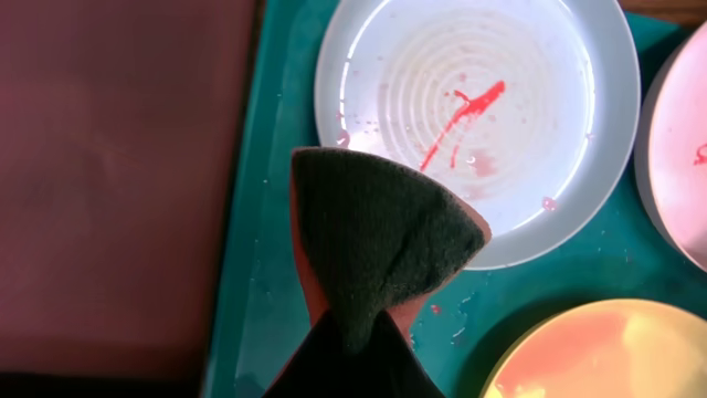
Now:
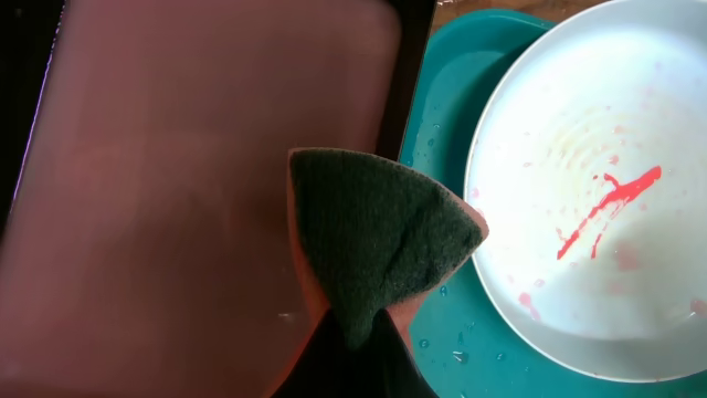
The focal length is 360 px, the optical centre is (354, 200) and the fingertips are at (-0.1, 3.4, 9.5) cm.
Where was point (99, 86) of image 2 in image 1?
out of view
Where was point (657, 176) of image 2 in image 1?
[502, 89]
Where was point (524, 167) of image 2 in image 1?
[380, 89]
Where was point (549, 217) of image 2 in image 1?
[409, 133]
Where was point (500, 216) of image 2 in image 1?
[365, 135]
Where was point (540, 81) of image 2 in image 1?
[385, 7]
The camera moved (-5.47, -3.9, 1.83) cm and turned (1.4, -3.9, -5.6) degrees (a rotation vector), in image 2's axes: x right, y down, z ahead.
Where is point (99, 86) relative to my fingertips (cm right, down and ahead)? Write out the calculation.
Match in image 1: out of view, so can't triangulate
Depth by eye ≈ 18.4 cm
Right of the camera ≈ -13.2 cm
Down from the camera ≈ -5.9 cm
Offset = (right, down, depth) − fingertips = (-13.2, -5.9, 18.4) − (-0.1, 3.4, 9.5) = (-13.1, -9.3, 8.9) cm
Would the fingertips close on that exact spot? no
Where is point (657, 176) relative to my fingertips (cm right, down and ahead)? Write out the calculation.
Match in image 1: (502, 89)
Lens distortion: small
Corrected for the turn = (502, 89) rotated by (-1.4, 3.9, 5.6) degrees = (540, 112)
Shift in x = 540 − 657 = -117 px
Pixels from centre = 540 − 354 = 186 px
Depth = (focal length × move right − pixels from centre × move ahead) ÷ shift = (360 × (-5.47) − 186 × 1.83) ÷ (-117) = (-1969.2 − 340.38) ÷ (-117) = -2309.58 ÷ (-117) = 19.7 cm
Right of the camera ≈ 16.8 cm
Down from the camera ≈ -1.3 cm
Offset = (right, down, depth) − fingertips = (16.8, -1.3, 19.7) − (-0.1, 3.4, 9.5) = (16.9, -4.7, 10.2) cm
Would the fingertips close on that exact spot? no
